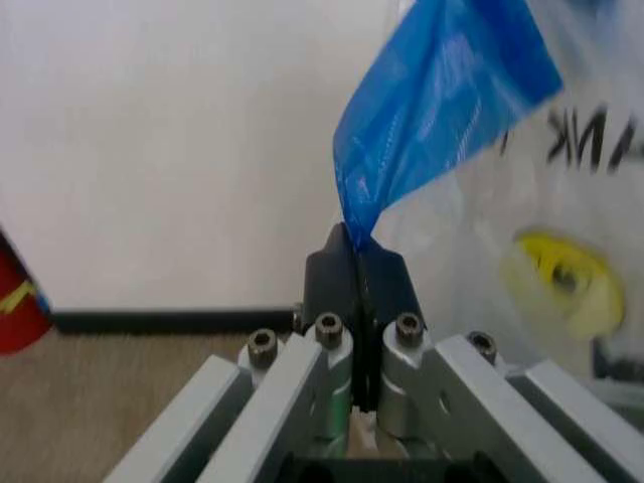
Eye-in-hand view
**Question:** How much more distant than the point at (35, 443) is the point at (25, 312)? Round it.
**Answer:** 9 cm

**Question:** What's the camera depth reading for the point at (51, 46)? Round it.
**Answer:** 40 cm

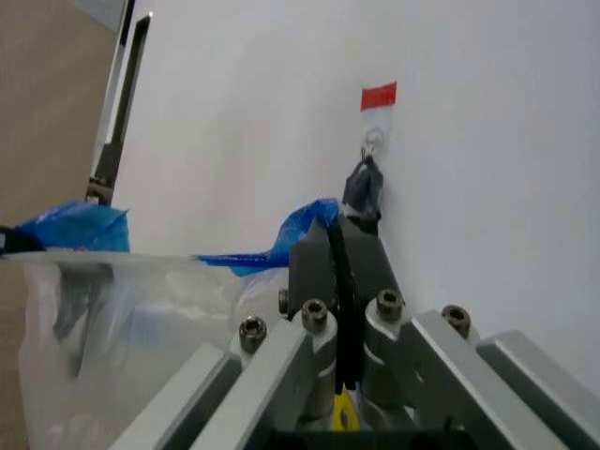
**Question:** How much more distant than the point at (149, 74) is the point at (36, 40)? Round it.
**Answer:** 84 cm

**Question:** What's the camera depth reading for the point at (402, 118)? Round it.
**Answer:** 40 cm

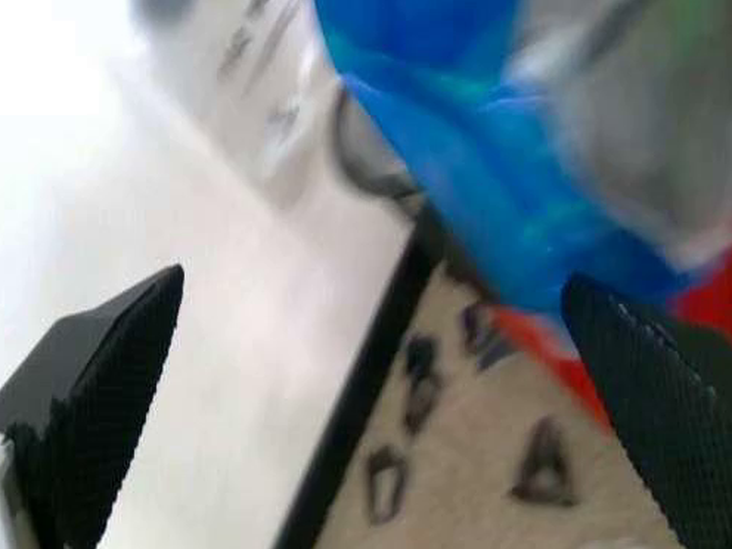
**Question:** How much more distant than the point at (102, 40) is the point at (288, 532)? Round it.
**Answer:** 13 cm

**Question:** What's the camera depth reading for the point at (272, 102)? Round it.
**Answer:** 49 cm

